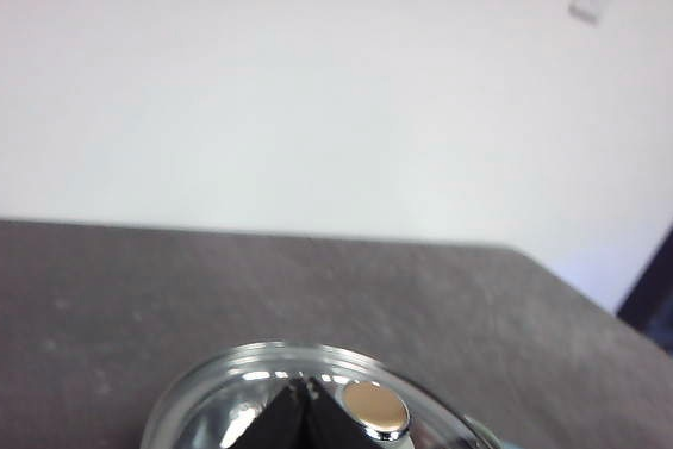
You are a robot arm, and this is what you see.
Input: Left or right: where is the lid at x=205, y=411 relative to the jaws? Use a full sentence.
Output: To reach the lid at x=205, y=411, the hand has to go left.
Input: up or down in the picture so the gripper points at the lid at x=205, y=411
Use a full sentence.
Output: In the wrist camera frame, the gripper points at the lid at x=205, y=411 by going down.
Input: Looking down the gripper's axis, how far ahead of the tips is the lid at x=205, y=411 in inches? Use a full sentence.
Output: Along where the gripper points, the separation between its tips and the lid at x=205, y=411 is 7.6 inches.
